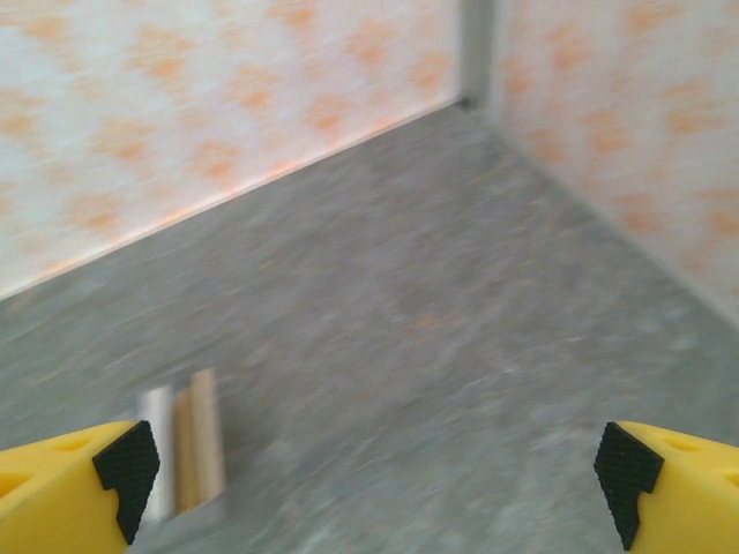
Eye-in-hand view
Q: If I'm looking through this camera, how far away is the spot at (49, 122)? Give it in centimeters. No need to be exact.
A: 42 cm.
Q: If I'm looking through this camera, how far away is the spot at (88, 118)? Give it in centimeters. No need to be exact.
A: 43 cm.
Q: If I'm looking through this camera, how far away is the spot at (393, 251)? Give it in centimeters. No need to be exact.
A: 45 cm.
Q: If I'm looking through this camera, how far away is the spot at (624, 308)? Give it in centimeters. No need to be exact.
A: 37 cm.
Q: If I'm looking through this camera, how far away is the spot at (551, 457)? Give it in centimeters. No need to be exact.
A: 31 cm.
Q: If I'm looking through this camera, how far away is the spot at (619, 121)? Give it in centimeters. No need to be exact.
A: 44 cm.
